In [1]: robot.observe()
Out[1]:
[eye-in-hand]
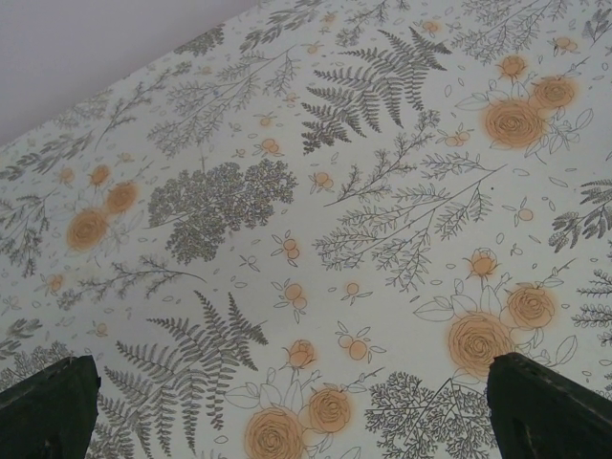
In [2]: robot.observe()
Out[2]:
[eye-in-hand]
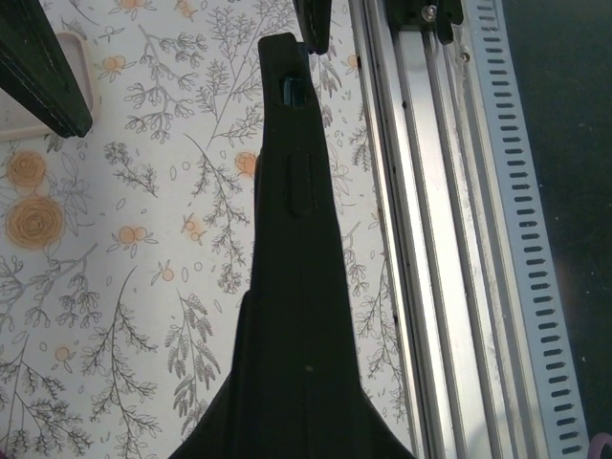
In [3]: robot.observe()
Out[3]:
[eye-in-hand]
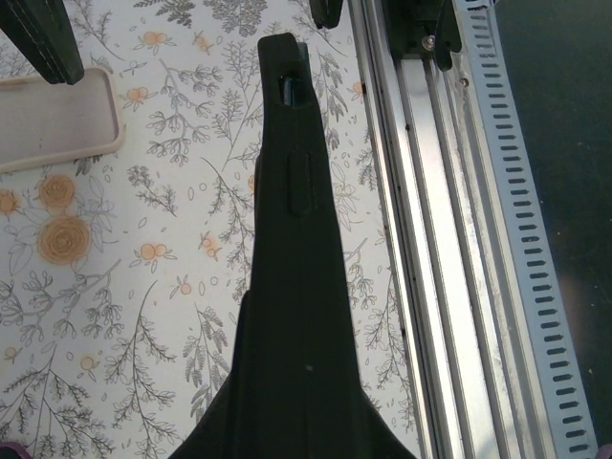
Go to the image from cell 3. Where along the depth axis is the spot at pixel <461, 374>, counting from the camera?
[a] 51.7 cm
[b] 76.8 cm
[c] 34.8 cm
c
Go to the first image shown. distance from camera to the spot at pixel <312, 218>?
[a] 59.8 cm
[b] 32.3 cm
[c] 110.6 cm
b
